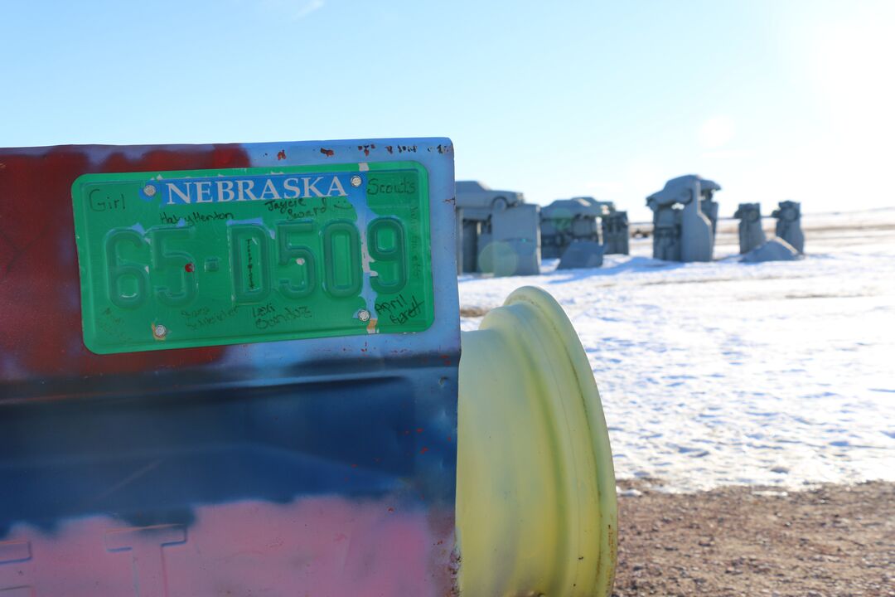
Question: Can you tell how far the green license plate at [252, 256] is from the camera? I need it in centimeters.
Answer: Approximately 90.2 centimeters.

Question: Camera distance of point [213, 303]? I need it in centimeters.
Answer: Approximately 90.1 centimeters.

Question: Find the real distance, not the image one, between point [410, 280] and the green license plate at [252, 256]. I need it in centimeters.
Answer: Approximately 13.8 centimeters.

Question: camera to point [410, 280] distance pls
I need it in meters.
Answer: Approximately 0.909 meters.

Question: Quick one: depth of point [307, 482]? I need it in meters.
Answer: Approximately 0.906 meters.

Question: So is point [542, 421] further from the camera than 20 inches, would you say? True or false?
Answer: True.

